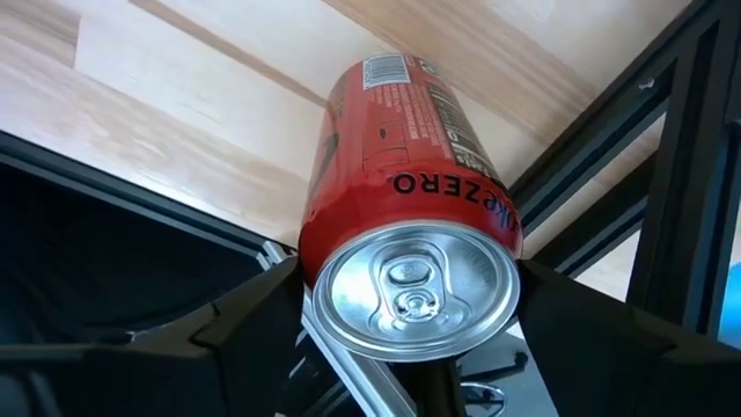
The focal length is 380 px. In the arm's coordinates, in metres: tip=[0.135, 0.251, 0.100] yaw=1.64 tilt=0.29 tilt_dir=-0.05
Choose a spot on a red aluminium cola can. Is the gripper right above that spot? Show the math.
Red aluminium cola can: at (410, 241)
Spot straight below the gripper: (411, 274)
Gap right in the image ≈ -0.002 m
Gap up in the image ≈ 0.021 m
Image right, in the arm's axes = (cos(yaw), sin(yaw)) = (cos(1.64), sin(1.64)) = (-0.069, 0.998)
Image up, in the arm's axes = (-sin(yaw), cos(yaw)) = (-0.998, -0.069)
Move = gap right × image right + gap up × image up = -0.002 × (-0.069, 0.998) + 0.021 × (-0.998, -0.069) = (-0.021, -0.003) m
New position = tip + move = (0.135, 0.251) + (-0.021, -0.003) = (0.114, 0.248) m
Distance to move = √((-0.021)² + (-0.003)²) = 0.021 m
Lined up (within 0.02 m)? 0.021 ≥ 0.02, so no
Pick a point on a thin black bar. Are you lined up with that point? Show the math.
Thin black bar: at (629, 105)
Spot straight below the gripper: (411, 274)
Gap right in the image ≈ 0.109 m
Gap up in the image ≈ 0.012 m
Image right, in the arm's axes = (cos(yaw), sin(yaw)) = (cos(1.64), sin(1.64)) = (-0.069, 0.998)
Image up, in the arm's axes = (-sin(yaw), cos(yaw)) = (-0.998, -0.069)
Move = gap right × image right + gap up × image up = 0.109 × (-0.069, 0.998) + 0.012 × (-0.998, -0.069) = (-0.019, 0.108) m
New position = tip + move = (0.135, 0.251) + (-0.019, 0.108) = (0.116, 0.359) m
Distance to move = √((-0.019)² + 0.108²) = 0.110 m
Lined up (within 0.02 m)? 0.110 ≥ 0.02, so no
